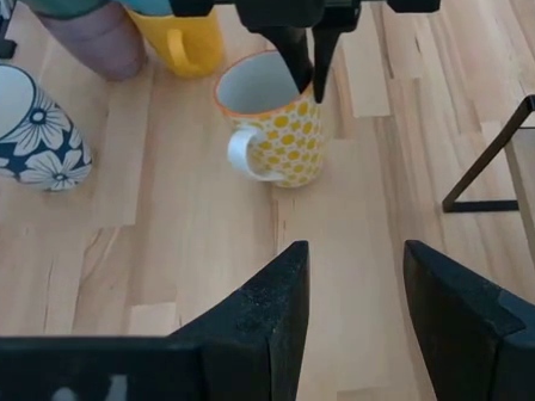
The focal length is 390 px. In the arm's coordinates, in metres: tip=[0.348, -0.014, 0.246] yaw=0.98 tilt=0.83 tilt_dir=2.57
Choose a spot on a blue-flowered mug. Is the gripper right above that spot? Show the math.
Blue-flowered mug: at (12, 133)
Going straight down, the gripper lands at: (340, 342)
Offset right in the picture ≈ -0.264 m
Offset up in the picture ≈ 0.146 m
Picture right, in the arm's axes = (cos(yaw), sin(yaw)) = (cos(0.98), sin(0.98)) = (0.557, 0.830)
Picture up, in the arm's axes = (-sin(yaw), cos(yaw)) = (-0.830, 0.557)
Move = offset right × picture right + offset up × picture up = -0.264 × (0.557, 0.830) + 0.146 × (-0.830, 0.557) = (-0.268, -0.138) m
Goal = tip + move = (0.348, -0.014) + (-0.268, -0.138) = (0.080, -0.152) m
Length of the move = √((-0.268)² + (-0.138)²) = 0.301 m
Lined up (within 0.02 m)? 0.301 ≥ 0.02, so no
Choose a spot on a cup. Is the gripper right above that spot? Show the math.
Cup: at (275, 150)
Going straight down, the gripper lands at: (340, 342)
Offset right in the picture ≈ -0.054 m
Offset up in the picture ≈ 0.142 m
Picture right, in the arm's axes = (cos(yaw), sin(yaw)) = (cos(0.98), sin(0.98)) = (0.557, 0.830)
Picture up, in the arm's axes = (-sin(yaw), cos(yaw)) = (-0.830, 0.557)
Move = offset right × picture right + offset up × picture up = -0.054 × (0.557, 0.830) + 0.142 × (-0.830, 0.557) = (-0.148, 0.034) m
Goal = tip + move = (0.348, -0.014) + (-0.148, 0.034) = (0.200, 0.020) m
Length of the move = √((-0.148)² + 0.034²) = 0.152 m
Lined up (within 0.02 m)? 0.152 ≥ 0.02, so no
